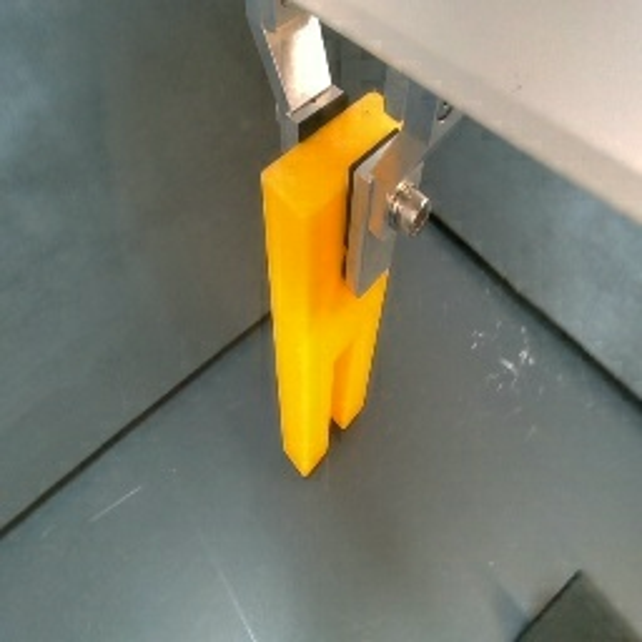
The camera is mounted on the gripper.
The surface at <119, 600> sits 20.7 cm from the camera.
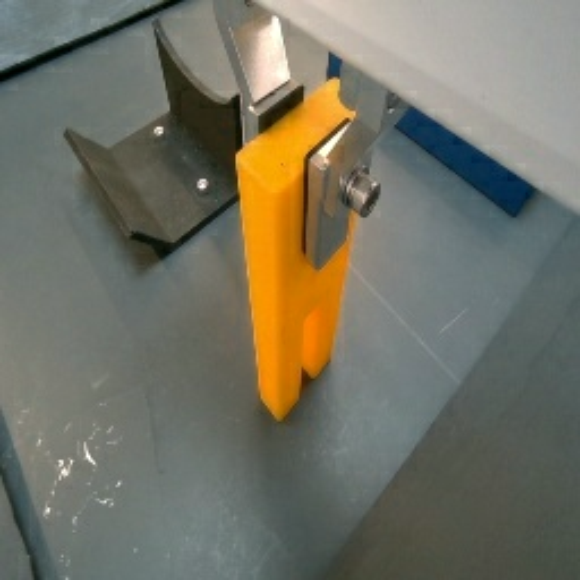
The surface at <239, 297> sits 27.4 cm from the camera.
